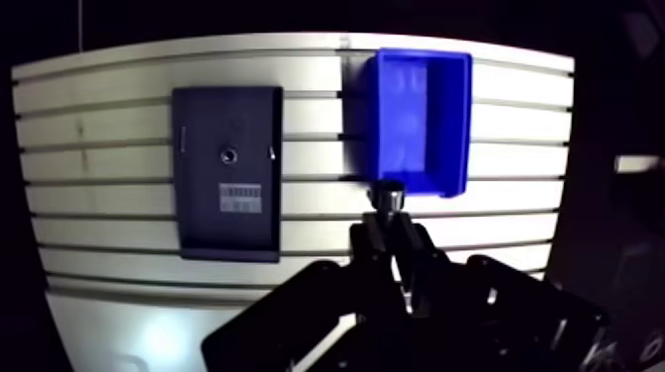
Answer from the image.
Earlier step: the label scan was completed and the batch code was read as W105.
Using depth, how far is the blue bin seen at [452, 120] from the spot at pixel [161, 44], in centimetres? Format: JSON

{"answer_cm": 35.0}

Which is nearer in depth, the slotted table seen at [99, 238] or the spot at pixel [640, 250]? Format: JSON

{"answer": "slotted table seen at [99, 238]"}

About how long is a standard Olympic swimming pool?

A standard Olympic swimming pool is 50 metres long.

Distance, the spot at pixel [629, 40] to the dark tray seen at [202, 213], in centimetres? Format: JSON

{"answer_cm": 182.1}

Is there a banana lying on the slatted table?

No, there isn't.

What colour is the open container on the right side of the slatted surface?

Blue

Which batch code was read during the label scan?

W105

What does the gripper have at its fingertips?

A small shiny metal part

